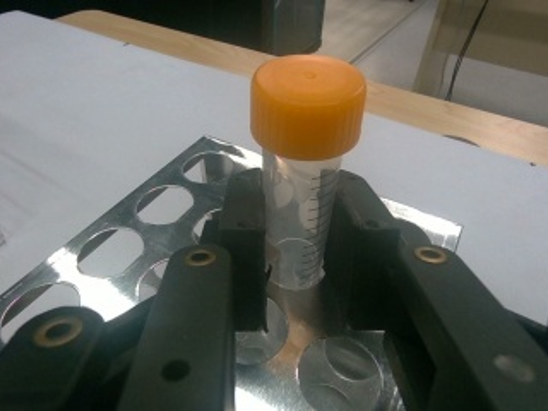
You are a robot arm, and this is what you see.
depth check: the surface at (125, 266) beyond the orange cap at pixel (309, 113)? Yes or no? -> Yes
How far away does the surface at (381, 286) sit from the point where this was shot? Give it in cm. Roughly is fine. -> Depth: 8 centimetres.
depth of the surface at (449, 189)
Give it in cm. Roughly is fine. -> The depth is 24 centimetres.
Checking: how far is the surface at (108, 146) from my camera right now? Give it in cm. Roughly is fine. -> About 27 centimetres from the camera.
5 centimetres: is the surface at (177, 240) farther than that from the camera? Yes or no? -> Yes
distance from camera to the surface at (170, 40)? Give it in cm. Roughly is fine. -> 47 centimetres from the camera.
Looking at this photo, what's the depth of the surface at (372, 369)? Give it in cm. Roughly is fine. -> 7 centimetres, roughly.
